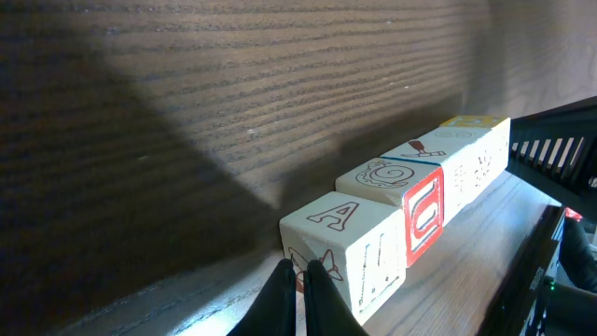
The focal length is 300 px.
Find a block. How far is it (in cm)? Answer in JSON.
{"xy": [342, 231], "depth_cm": 9.3}
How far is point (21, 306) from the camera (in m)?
0.062
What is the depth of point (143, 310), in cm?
7.8
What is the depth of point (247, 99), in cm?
9.1
